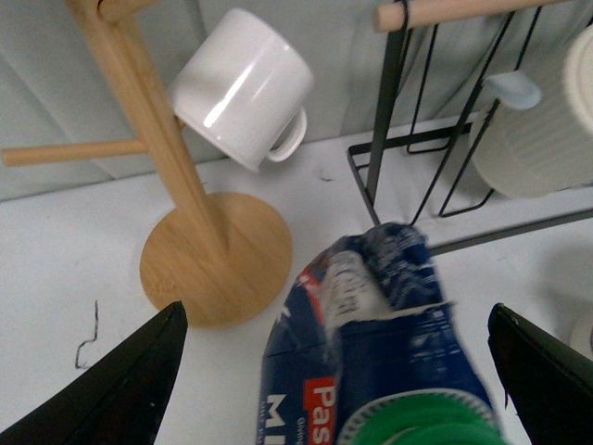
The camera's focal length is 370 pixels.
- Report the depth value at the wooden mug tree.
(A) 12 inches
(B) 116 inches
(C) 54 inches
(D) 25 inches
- A
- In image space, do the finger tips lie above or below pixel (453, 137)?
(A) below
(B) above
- A
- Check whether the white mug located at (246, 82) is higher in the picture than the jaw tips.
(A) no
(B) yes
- B
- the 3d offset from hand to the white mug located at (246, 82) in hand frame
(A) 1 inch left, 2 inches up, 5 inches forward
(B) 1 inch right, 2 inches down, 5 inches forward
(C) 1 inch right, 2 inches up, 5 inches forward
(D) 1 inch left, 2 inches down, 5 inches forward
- A
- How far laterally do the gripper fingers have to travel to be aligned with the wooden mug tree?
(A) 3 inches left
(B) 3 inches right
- A
